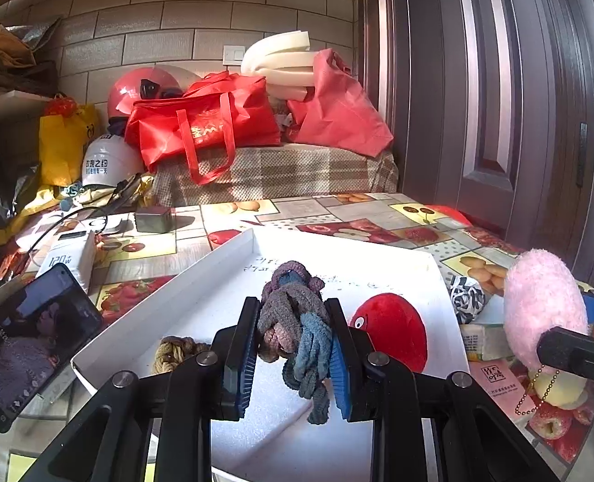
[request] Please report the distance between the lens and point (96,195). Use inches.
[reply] 24.8 inches
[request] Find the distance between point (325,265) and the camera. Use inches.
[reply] 14.4 inches
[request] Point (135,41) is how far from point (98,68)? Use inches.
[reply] 6.5 inches
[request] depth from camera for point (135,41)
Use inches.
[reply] 27.7 inches
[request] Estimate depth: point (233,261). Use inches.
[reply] 13.5 inches
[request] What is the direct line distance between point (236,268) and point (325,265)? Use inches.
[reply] 4.5 inches
